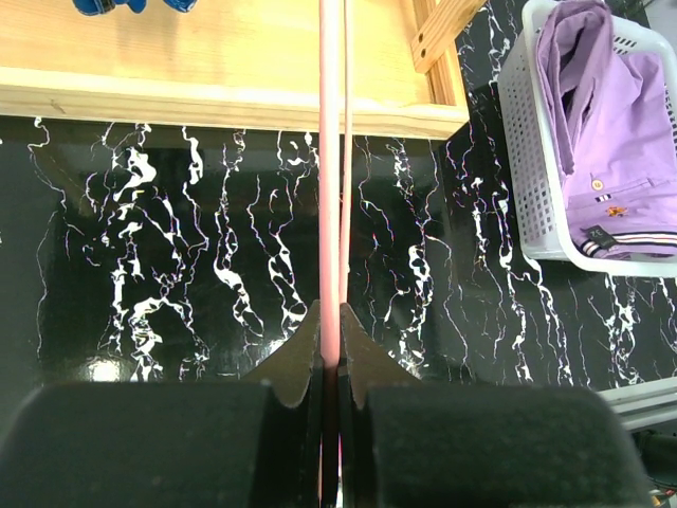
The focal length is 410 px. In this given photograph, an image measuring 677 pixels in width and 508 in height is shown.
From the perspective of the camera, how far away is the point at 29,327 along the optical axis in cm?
35.1

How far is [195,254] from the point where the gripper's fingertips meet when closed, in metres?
0.298

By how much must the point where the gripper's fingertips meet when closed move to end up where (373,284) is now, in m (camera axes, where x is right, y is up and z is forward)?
(0.040, -0.010, 0.315)

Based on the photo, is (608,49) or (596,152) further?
(596,152)

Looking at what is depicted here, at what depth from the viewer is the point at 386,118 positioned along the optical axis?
47.1 centimetres

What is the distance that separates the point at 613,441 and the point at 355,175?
0.472 m

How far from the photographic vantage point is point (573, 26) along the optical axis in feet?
1.482

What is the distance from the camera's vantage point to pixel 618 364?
55.2cm

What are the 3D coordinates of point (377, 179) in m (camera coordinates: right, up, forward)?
(0.045, 0.094, 0.497)

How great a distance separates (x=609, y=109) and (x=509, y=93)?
15.6 cm

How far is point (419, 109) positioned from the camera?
47.5cm

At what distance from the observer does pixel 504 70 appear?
1.865ft

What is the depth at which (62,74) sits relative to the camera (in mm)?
355

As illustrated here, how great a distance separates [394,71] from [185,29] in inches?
10.07

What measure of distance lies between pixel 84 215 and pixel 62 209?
0.019 meters

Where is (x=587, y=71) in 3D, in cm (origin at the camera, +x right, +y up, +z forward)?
(27.0, 20.3, 44.5)

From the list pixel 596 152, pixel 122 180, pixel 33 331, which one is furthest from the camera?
pixel 596 152

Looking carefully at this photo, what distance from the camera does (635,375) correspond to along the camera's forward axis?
557 millimetres

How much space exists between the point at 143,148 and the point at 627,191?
1.965 ft

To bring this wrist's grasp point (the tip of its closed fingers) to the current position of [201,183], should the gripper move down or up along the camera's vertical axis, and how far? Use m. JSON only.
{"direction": "up", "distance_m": 0.096}

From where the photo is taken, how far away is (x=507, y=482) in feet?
0.096

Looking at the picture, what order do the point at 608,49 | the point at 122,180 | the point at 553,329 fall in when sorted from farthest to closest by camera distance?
the point at 553,329
the point at 608,49
the point at 122,180

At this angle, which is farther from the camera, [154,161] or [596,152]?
[596,152]

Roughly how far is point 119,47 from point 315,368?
1.549 ft

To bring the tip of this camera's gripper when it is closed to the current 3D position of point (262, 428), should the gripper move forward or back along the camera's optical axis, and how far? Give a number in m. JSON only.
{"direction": "back", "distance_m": 0.113}

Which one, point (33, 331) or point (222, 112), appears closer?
point (33, 331)

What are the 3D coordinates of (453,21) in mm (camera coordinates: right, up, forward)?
(130, 271, 469)
